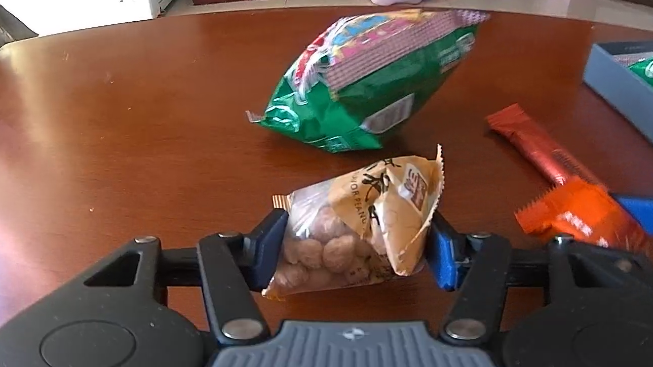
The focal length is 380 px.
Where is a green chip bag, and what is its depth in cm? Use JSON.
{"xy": [371, 70], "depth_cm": 17.3}
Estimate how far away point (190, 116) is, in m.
0.282
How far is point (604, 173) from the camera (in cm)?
23.3
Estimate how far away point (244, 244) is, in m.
0.108
